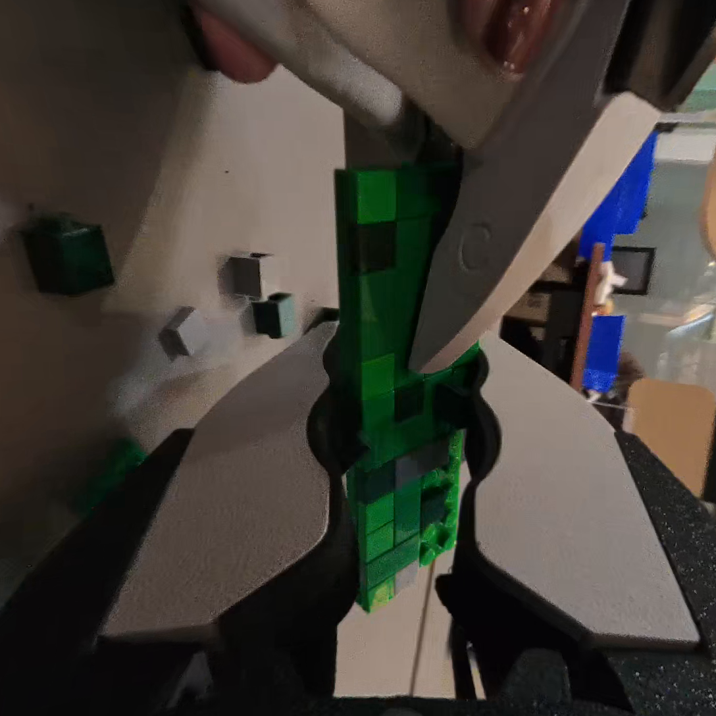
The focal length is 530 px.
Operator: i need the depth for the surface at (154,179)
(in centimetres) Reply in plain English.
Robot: The surface at (154,179) has a depth from the camera of 10.9 centimetres.
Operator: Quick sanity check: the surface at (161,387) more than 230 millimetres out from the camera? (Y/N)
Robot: N.
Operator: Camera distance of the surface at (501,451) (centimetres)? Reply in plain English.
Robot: Relative to the camera, the surface at (501,451) sits at a depth of 8.6 centimetres.
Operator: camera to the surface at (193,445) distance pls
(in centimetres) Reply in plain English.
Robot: From the viewpoint of this photo, the surface at (193,445) is 9.2 centimetres away.
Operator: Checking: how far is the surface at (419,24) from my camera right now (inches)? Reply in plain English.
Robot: The surface at (419,24) lies at roughly 2.6 inches from the camera.
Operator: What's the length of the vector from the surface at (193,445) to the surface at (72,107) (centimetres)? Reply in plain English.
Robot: The surface at (72,107) lies at a distance from the surface at (193,445) of about 5.8 centimetres.
